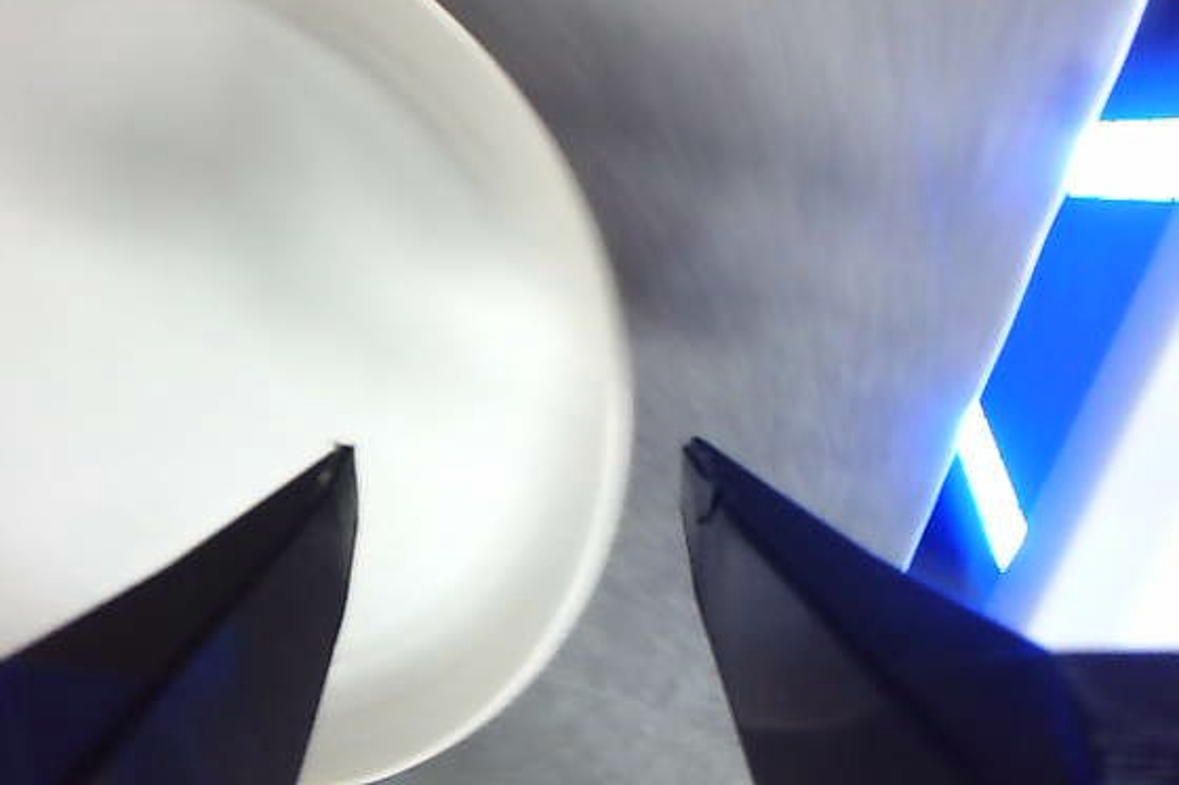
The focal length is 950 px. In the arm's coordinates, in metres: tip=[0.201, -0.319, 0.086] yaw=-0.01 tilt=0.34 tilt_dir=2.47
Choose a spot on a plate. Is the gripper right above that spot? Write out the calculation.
Plate: pixel (198, 211)
Going straight down, the gripper lands at: (606, 364)
Gap right in the image ~ -0.091 m
Gap up in the image ~ 0.030 m
Image right, in the arm's axes = (cos(yaw), sin(yaw)) = (cos(-0.01), sin(-0.01)) = (1.000, -0.010)
Image up, in the arm's axes = (-sin(yaw), cos(yaw)) = (0.010, 1.000)
Move = gap right * image right + gap up * image up = -0.091 * (1.000, -0.010) + 0.030 * (0.010, 1.000) = (-0.091, 0.031) m
Goal = tip + move = (0.201, -0.319) + (-0.091, 0.031) = (0.110, -0.288) m
Length of the move = sqrt((-0.091)**2 + 0.031**2) = 0.096 m
Lined up (within 0.02 m)? 0.096 >= 0.02, so no
